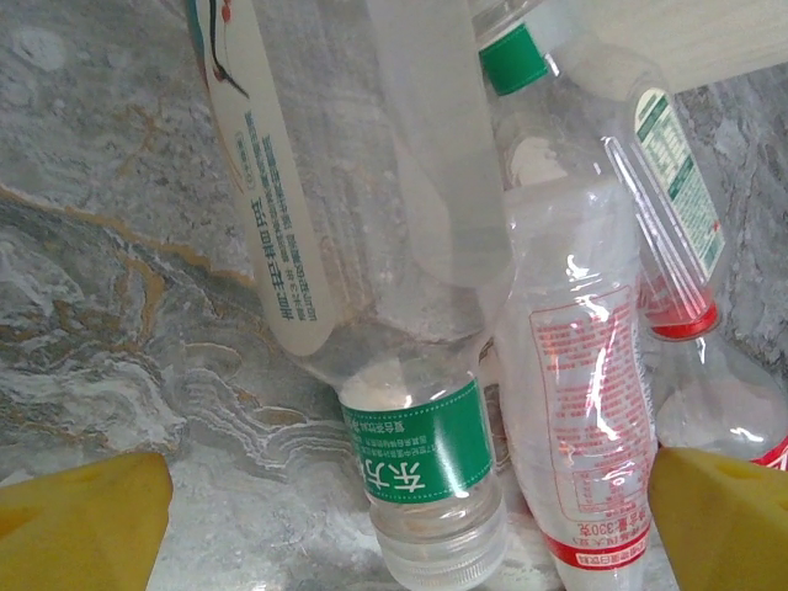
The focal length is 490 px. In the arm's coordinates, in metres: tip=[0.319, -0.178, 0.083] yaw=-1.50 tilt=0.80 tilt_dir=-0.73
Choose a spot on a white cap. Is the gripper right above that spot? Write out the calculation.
White cap: pixel (452, 565)
Where the gripper would land: (274, 425)
Error right in the image ≈ 0.035 m
Error up in the image ≈ -0.037 m
Image right, in the arm's axes = (cos(yaw), sin(yaw)) = (cos(-1.50), sin(-1.50)) = (0.071, -0.997)
Image up, in the arm's axes = (-sin(yaw), cos(yaw)) = (0.997, 0.071)
Move = error right × image right + error up × image up = 0.035 × (0.071, -0.997) + (-0.037) × (0.997, 0.071) = (-0.034, -0.038) m
New position = tip + move = (0.319, -0.178) + (-0.034, -0.038) = (0.285, -0.216) m
Distance to move = √((-0.034)² + (-0.038)²) = 0.051 m
Lined up (within 0.02 m)? 0.051 ≥ 0.02, so no
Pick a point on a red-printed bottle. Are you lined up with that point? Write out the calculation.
Red-printed bottle: pixel (720, 405)
Where the gripper would land: (274, 425)
Error right in the image ≈ 0.216 m
Error up in the image ≈ -0.009 m (measured in the arm's xy plane; from this camera angle, the point appears above the landing spot)
Image right, in the arm's axes = (cos(yaw), sin(yaw)) = (cos(-1.50), sin(-1.50)) = (0.071, -0.997)
Image up, in the arm's axes = (-sin(yaw), cos(yaw)) = (0.997, 0.071)
Move = error right × image right + error up × image up = 0.216 × (0.071, -0.997) + (-0.009) × (0.997, 0.071) = (0.006, -0.216) m
New position = tip + move = (0.319, -0.178) + (0.006, -0.216) = (0.325, -0.394) m
Distance to move = √(0.006² + (-0.216)²) = 0.216 m
Lined up (within 0.02 m)? 0.216 ≥ 0.02, so no
